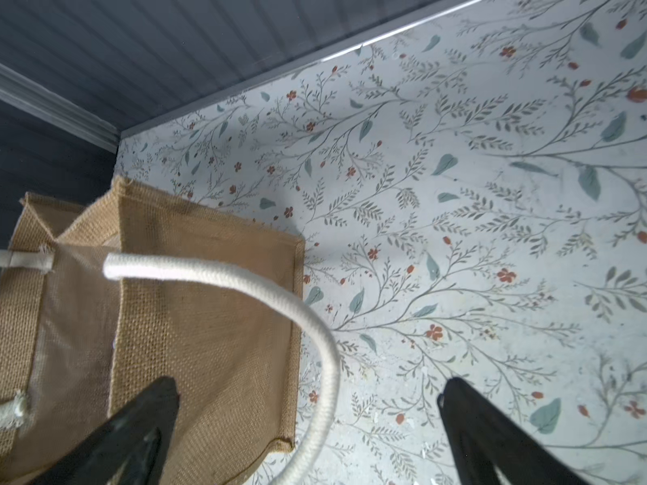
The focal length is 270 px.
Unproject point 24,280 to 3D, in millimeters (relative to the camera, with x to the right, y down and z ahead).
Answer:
(-283, 34, 244)

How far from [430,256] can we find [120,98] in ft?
2.388

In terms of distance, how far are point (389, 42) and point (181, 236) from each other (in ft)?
1.278

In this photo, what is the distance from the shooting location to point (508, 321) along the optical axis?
0.280 metres

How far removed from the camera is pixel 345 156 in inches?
15.48

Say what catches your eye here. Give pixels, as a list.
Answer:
- white rope handle (314,327)

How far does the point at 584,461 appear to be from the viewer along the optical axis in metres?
0.242

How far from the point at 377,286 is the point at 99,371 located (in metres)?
0.320

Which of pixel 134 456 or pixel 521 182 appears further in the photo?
pixel 521 182

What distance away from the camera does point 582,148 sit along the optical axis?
285mm

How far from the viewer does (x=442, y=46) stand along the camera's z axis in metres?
0.366

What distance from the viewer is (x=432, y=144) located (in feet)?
1.136

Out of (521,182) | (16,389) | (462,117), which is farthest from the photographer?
(462,117)

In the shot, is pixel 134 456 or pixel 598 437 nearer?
pixel 134 456

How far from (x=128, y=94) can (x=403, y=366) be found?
74.1cm

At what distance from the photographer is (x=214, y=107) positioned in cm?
53.5

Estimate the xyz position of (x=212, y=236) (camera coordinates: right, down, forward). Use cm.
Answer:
(-10.0, -0.5, 24.0)

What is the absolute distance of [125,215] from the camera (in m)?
0.175
